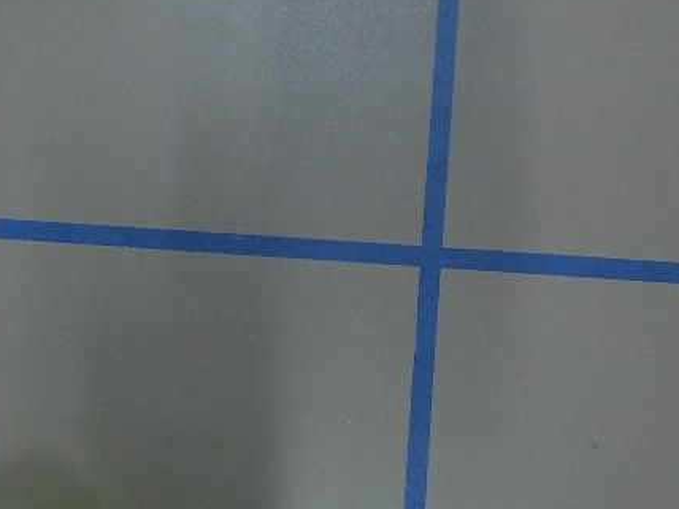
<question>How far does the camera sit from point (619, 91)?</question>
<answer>36.8 cm</answer>
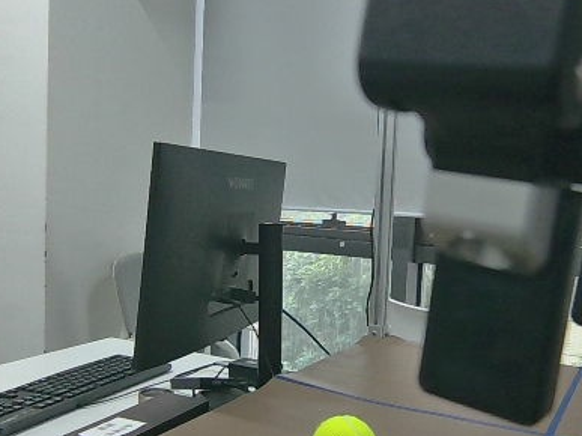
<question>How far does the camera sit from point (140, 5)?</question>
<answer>257.0 cm</answer>
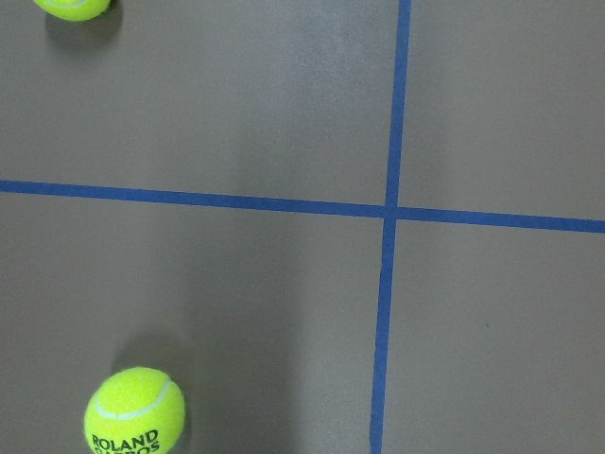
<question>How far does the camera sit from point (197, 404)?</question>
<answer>35.6 cm</answer>
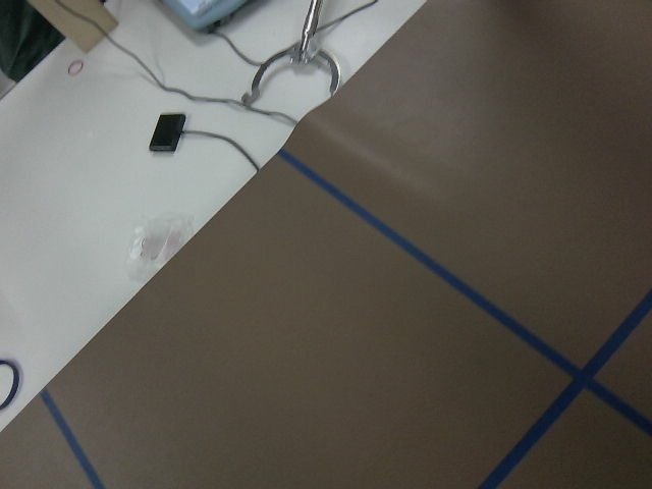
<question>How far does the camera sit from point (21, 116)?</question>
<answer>90.9 cm</answer>
